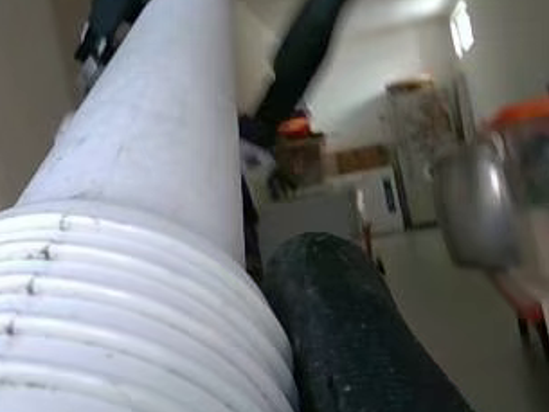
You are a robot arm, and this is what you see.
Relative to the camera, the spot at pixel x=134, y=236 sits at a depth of 6.6 cm.
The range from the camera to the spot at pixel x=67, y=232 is 6.4 cm.
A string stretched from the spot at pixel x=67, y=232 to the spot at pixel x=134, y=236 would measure 0.6 cm.
